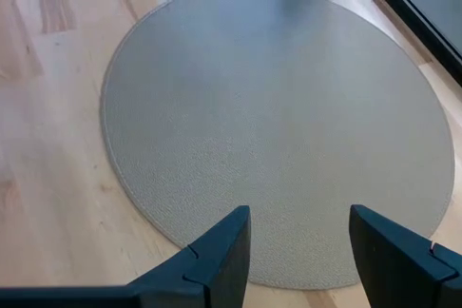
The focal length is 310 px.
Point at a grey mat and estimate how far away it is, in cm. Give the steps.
Location: (279, 125)
Edges: (106, 147), (452, 147)
Size in the image = 452 - 106 = 346 px
Real size ≈ 36.0 cm
Depth = focal length × real size / size in the image = 310 × 36.0 / 346 = 32.3 cm
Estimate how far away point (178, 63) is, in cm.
31.7
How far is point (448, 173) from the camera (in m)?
0.336
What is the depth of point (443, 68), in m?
0.420
